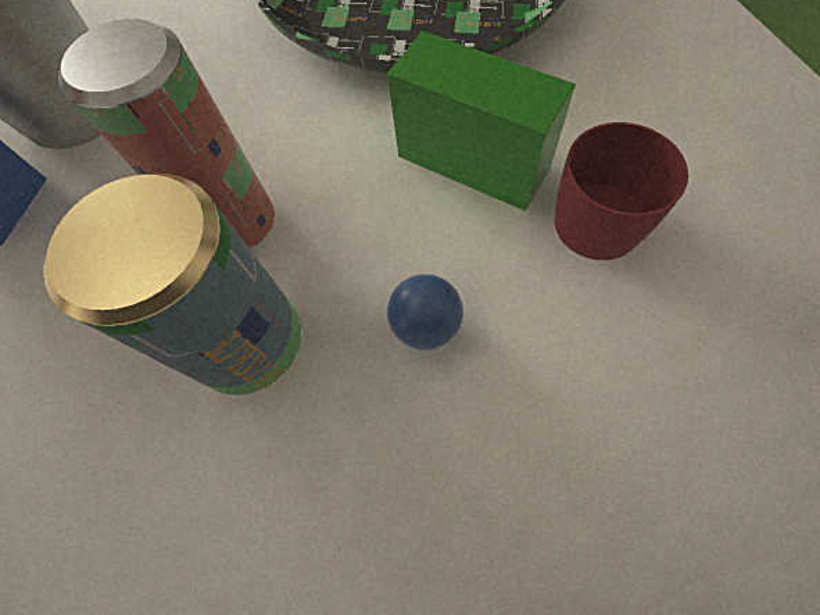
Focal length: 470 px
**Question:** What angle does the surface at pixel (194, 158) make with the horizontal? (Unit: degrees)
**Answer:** 90°.

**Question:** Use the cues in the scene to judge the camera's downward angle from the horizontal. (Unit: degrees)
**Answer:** 67°.

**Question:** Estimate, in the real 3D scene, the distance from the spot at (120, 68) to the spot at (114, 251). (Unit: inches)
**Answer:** 3.3 inches.

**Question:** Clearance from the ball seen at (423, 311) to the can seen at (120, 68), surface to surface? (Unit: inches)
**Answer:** 4.0 inches.

